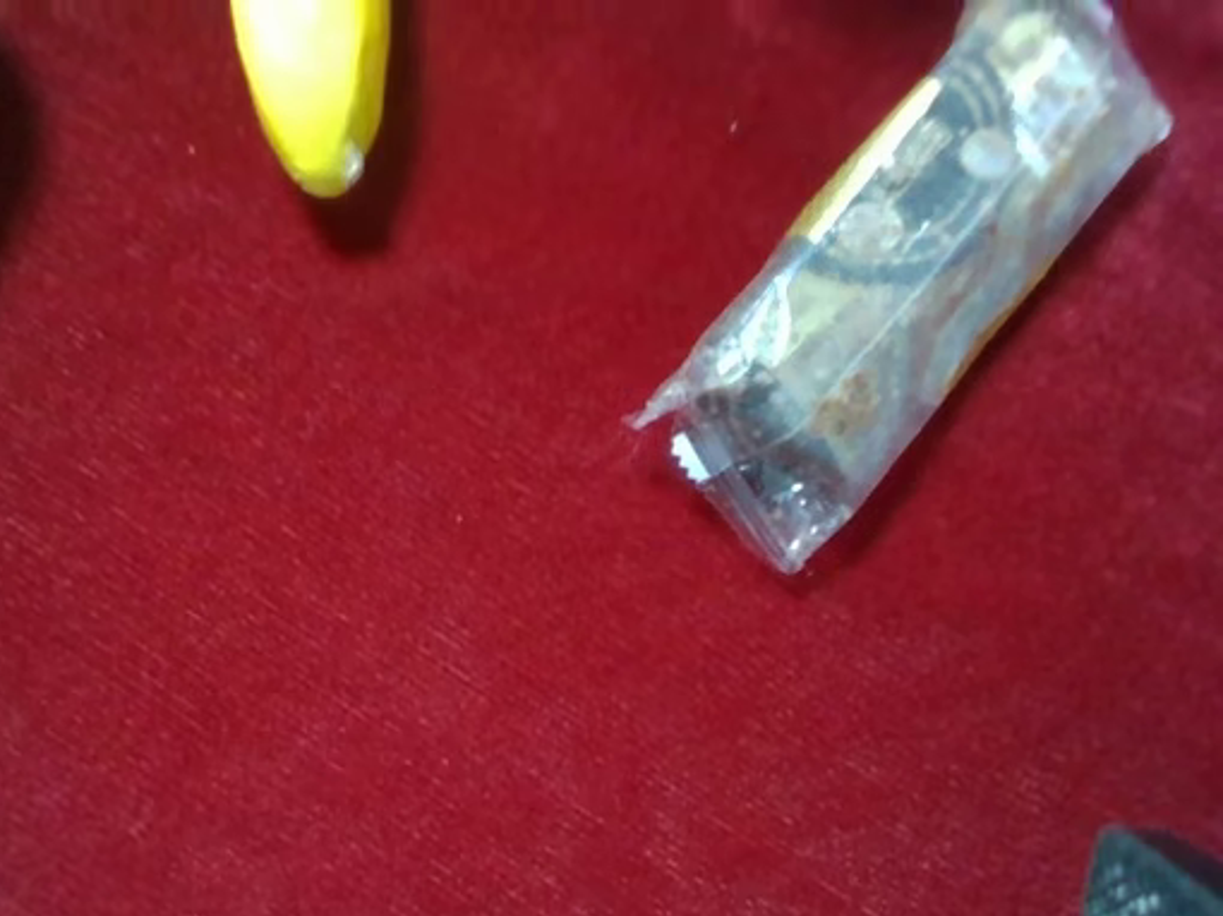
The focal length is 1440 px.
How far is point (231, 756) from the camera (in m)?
0.314
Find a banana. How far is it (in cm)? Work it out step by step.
Pixel: (312, 53)
Opposite edges: (252, 99), (382, 99)
Size in pixels = 382 - 252 = 130 px
True size ≈ 2.8 cm
Distance = focal length · true size / size in pixels = 1440 · 2.8 / 130 = 31.0 cm
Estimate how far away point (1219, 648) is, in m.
0.317
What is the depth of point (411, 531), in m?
0.320
